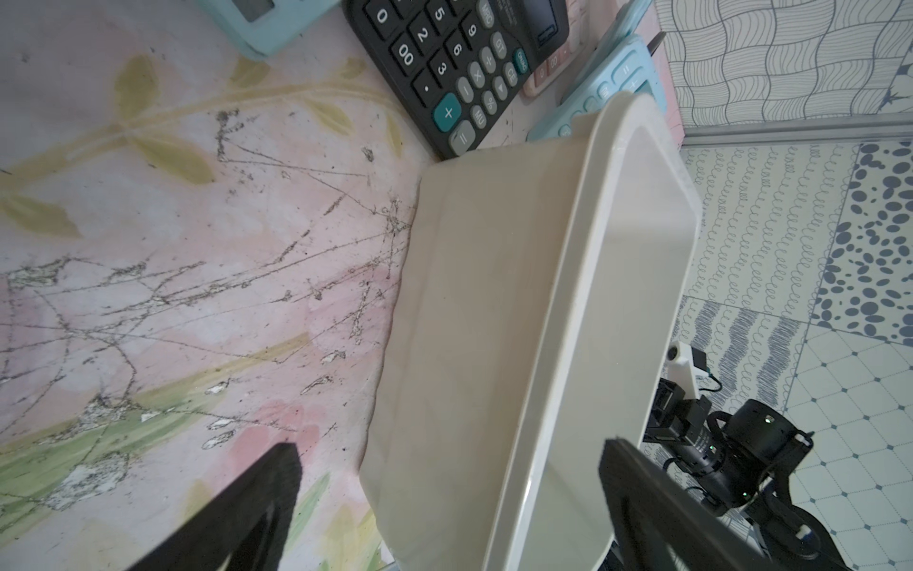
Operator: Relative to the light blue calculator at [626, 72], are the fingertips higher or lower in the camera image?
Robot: Lower
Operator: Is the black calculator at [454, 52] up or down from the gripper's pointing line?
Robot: Up
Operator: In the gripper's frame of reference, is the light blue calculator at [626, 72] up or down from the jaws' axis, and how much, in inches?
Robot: 4.4 in up
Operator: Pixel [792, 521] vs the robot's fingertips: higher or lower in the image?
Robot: Lower
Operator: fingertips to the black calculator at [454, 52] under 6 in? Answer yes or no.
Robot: No
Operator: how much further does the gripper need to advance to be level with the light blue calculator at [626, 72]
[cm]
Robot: 25.6 cm
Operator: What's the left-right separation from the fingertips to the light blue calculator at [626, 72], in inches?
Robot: 5.9 in to the right
